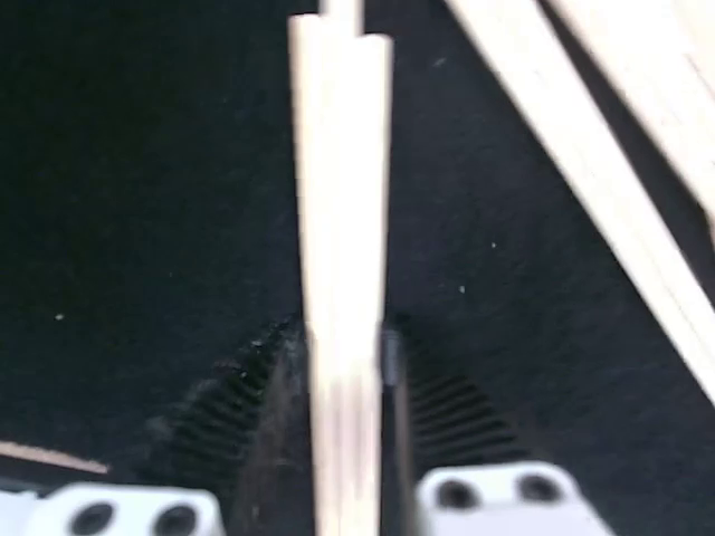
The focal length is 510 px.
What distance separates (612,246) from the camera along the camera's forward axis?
117 millimetres

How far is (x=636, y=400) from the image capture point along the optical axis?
137 millimetres

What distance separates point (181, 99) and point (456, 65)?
55 millimetres

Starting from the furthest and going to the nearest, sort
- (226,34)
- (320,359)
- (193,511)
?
(320,359)
(226,34)
(193,511)

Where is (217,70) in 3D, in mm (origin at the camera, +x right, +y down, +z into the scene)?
(-26, -37, 99)

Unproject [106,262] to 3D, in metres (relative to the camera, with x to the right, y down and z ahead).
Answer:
(-0.054, 0.000, 0.113)

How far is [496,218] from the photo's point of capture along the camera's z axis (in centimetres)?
11.4

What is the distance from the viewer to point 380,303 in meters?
0.12

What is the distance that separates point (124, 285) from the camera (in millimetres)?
116

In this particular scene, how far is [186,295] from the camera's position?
118mm

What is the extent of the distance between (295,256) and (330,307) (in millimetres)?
15

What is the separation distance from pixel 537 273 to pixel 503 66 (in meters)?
0.05

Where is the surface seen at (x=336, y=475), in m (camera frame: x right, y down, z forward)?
(-0.004, 0.057, 0.137)

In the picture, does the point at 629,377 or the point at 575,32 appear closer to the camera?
the point at 575,32

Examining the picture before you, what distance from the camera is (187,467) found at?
83 mm

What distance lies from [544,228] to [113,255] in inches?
3.82

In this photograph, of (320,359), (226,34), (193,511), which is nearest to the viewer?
(193,511)

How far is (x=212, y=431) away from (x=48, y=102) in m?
0.07

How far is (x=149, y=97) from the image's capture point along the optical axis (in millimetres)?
101

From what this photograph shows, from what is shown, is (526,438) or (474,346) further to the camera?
(474,346)

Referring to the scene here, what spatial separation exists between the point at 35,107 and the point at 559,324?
0.12 meters

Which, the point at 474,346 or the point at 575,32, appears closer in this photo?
the point at 575,32

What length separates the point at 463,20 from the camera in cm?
9.8
